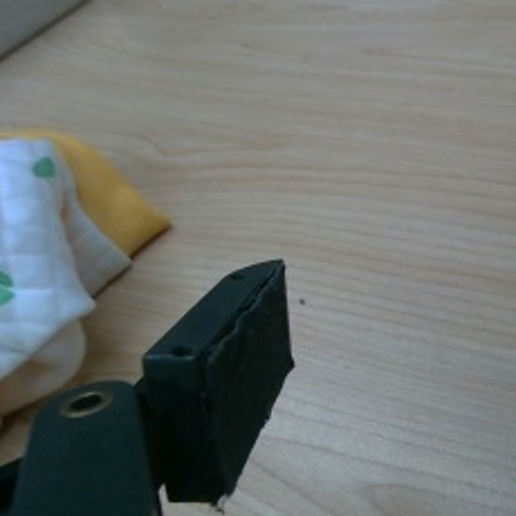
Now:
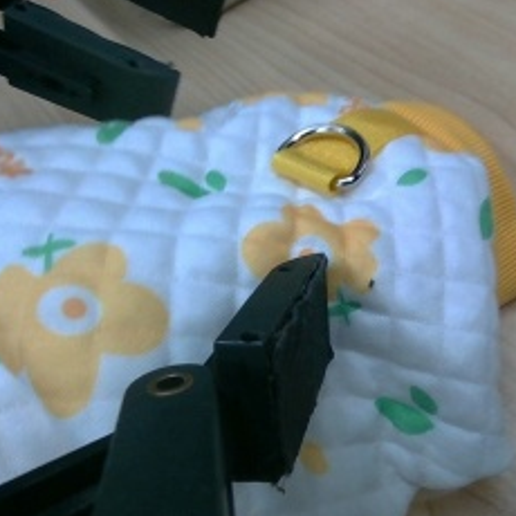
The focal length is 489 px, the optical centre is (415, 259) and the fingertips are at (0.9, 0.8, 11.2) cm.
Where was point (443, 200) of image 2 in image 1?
out of view
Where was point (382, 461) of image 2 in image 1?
out of view
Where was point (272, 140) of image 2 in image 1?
out of view
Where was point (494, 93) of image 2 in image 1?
[135, 123]
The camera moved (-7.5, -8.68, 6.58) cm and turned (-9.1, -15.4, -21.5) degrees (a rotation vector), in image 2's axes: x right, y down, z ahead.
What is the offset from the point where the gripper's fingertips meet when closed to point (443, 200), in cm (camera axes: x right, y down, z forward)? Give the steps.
In image 1: out of view, so can't triangulate
Estimated depth ≈ 11.5 cm
Right of the camera = (x - centre x) × depth / focal length = (443 - 415) × 11.5 / 489 = 0.7 cm
Down from the camera = (y - centre y) × depth / focal length = (200 - 259) × 11.5 / 489 = -1.4 cm
Offset = (right, down, depth) - fingertips = (0.7, -1.4, 11.5) - (0.9, 0.8, 11.2) = (-0.2, -2.2, 0.3) cm
Between the fingers? no
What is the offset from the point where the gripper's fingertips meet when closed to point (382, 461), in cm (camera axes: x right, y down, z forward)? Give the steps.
In image 1: out of view, so can't triangulate
Estimated depth ≈ 10.9 cm
Right of the camera = (x - centre x) × depth / focal length = (382 - 415) × 10.9 / 489 = -0.7 cm
Down from the camera = (y - centre y) × depth / focal length = (461 - 259) × 10.9 / 489 = 4.5 cm
Offset = (right, down, depth) - fingertips = (-0.7, 4.5, 10.9) - (0.9, 0.8, 11.2) = (-1.6, 3.7, -0.3) cm
Between the fingers? no
